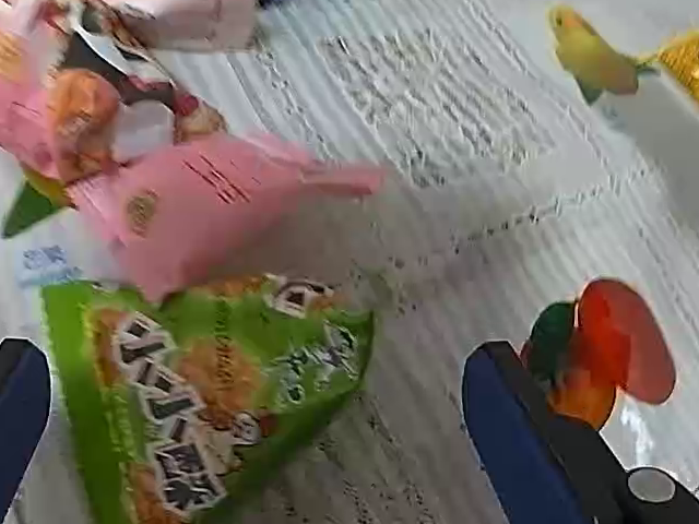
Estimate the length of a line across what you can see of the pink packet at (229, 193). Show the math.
Real span: about 2.9 cm
Endpoints: (200, 137), (254, 241)
Span in the image = sqrt((254 - 200)^2 + (241 - 137)^2) = 117 px
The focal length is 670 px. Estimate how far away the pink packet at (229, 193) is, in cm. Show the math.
Distance from the camera = focal length * real span / span in the image = 670 * 2.9 / 117 = 16.6 cm
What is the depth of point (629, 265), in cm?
23.0
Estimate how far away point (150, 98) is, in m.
0.173
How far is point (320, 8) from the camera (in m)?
0.270
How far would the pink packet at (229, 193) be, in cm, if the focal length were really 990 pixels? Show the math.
Distance from the camera = focal length * real span / span in the image = 990 * 2.9 / 117 = 24.5 cm
